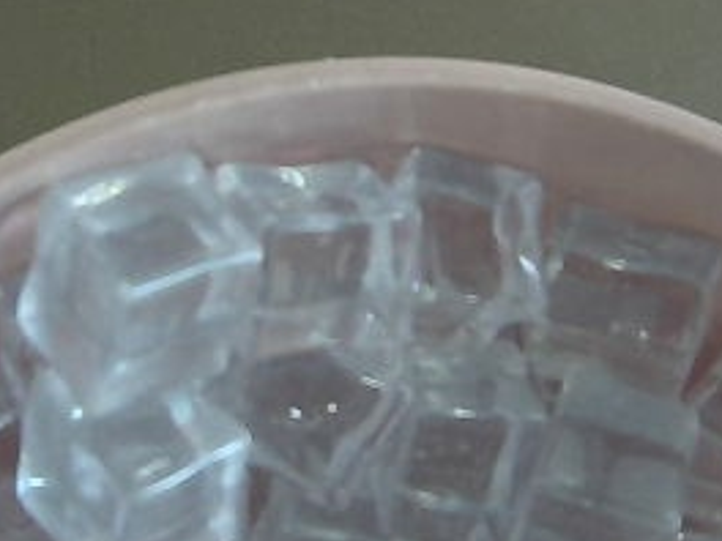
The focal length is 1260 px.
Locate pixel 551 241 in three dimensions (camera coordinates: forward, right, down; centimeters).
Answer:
(18.5, 2.7, -0.4)

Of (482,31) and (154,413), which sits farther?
(482,31)

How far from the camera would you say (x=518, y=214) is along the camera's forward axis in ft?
0.600

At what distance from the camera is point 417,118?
0.534ft

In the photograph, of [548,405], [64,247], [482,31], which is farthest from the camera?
[482,31]

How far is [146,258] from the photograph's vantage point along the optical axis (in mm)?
169

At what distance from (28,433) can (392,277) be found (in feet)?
0.178

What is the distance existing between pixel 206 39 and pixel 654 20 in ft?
0.312

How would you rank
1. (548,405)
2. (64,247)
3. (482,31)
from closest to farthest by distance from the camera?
1. (64,247)
2. (548,405)
3. (482,31)

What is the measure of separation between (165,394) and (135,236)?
0.023 meters

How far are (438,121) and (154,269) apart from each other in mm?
43

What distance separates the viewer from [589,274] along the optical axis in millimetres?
187

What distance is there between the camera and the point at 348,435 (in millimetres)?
182

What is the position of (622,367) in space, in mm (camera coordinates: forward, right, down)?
(189, 38, 14)

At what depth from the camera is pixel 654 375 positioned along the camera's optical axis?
189 millimetres

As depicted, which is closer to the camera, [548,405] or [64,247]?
[64,247]

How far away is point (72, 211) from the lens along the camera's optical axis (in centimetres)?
16.2

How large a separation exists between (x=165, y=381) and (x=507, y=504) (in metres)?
0.052

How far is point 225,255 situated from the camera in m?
0.172

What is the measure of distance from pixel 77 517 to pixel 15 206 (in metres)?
0.048

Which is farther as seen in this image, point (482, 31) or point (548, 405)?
point (482, 31)

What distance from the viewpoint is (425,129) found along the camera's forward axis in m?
0.167

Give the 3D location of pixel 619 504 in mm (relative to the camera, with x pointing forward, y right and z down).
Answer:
(188, 37, 33)
